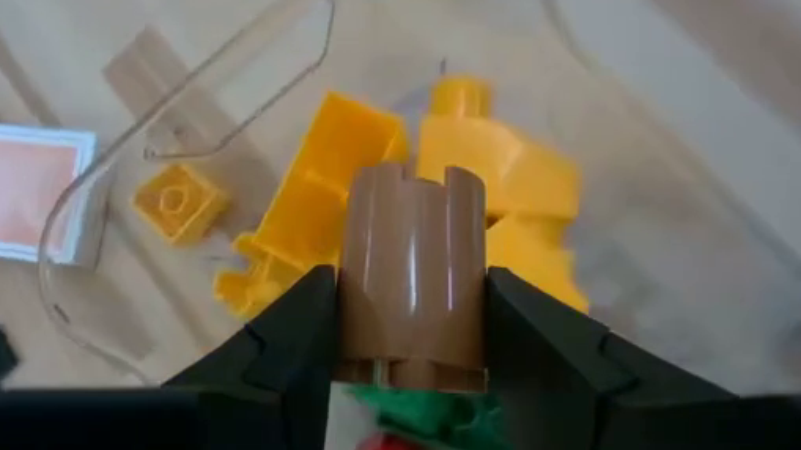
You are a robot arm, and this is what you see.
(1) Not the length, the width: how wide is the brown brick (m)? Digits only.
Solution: 0.028
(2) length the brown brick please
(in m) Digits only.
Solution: 0.040
